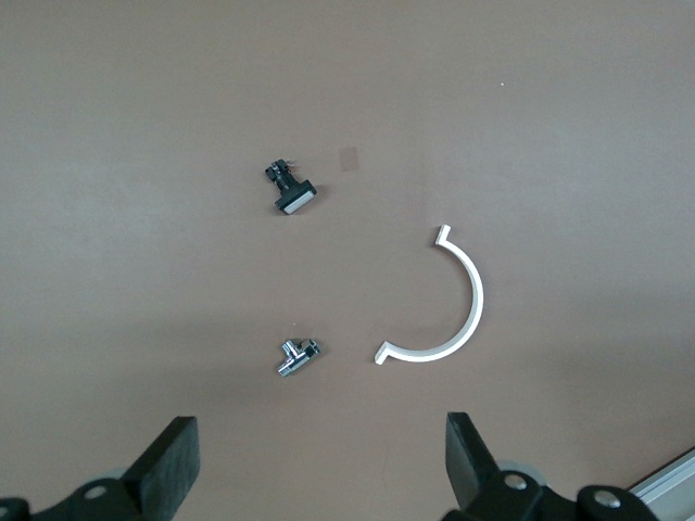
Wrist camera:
1. how far is point 367,97 from point 226,373 in real life
Answer in cm.
40.3 centimetres
2. Need depth of point 478,477 from the camera. Answer in cm.
11.4 centimetres
3. how far away is point 76,203 from point 606,156
Answer in cm.
68.6 centimetres
4. i need the depth for point 367,97
Answer in cm.
53.1 centimetres
5. Camera-to-point 226,373 range? Answer in cm.
55.6 centimetres
6. At what distance from the camera does point 60,115 appear? Answer in cm.
54.1 centimetres
7. Could you estimate how far point 76,203 is from the camera? Answer in cm.
54.8 centimetres
